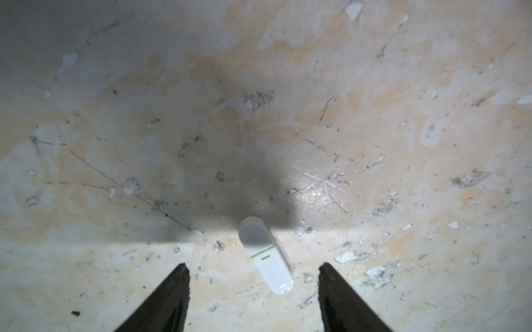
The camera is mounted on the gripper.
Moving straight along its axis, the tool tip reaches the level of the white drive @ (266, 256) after 1.4 centimeters.
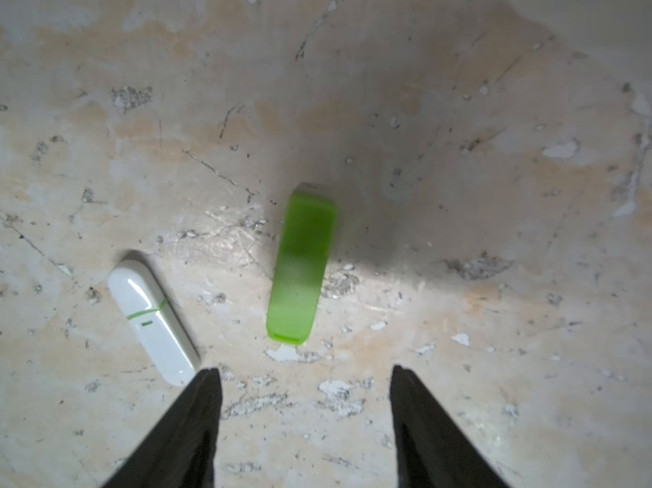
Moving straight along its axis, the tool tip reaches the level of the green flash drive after 2.9 centimeters.
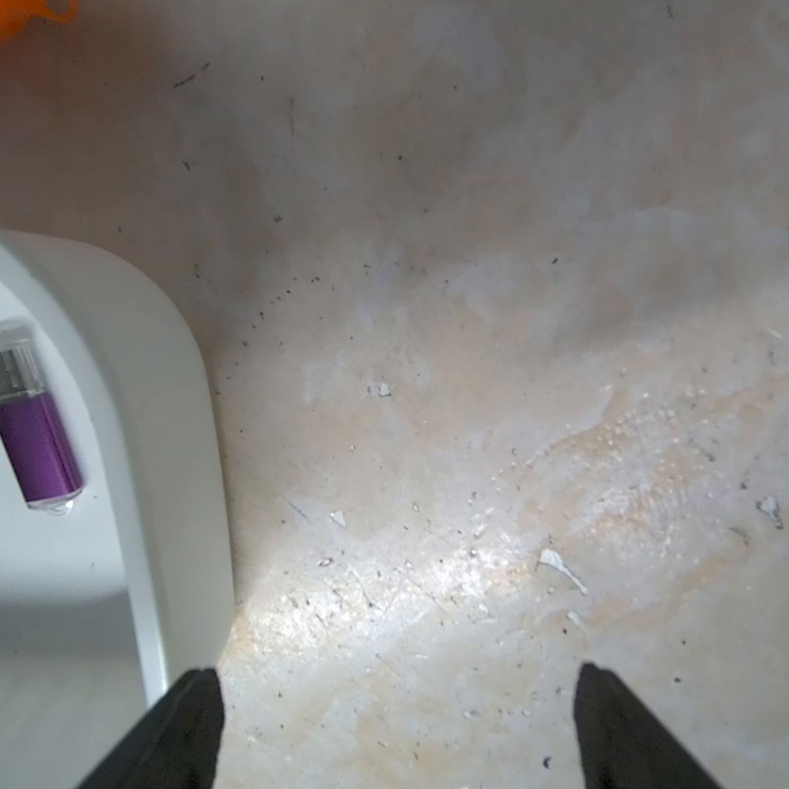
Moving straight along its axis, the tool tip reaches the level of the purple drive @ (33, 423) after 7.9 centimeters.
